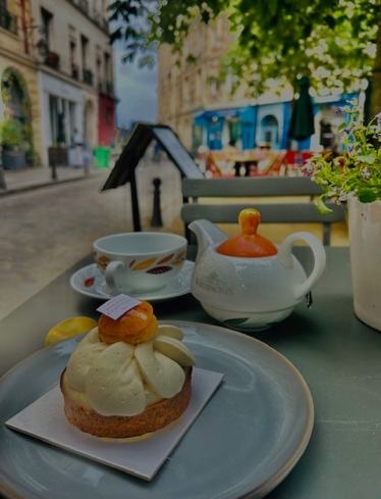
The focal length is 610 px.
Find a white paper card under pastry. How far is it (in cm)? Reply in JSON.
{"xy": [113, 449], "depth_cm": 41.5}
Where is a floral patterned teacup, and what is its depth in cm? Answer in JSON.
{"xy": [140, 260], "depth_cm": 65.0}
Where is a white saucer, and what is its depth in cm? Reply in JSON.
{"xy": [103, 292], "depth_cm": 67.3}
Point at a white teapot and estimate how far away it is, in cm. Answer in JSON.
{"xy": [251, 273], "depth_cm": 58.9}
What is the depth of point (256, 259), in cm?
59.8
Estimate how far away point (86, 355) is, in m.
0.453
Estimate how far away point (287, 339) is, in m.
0.585
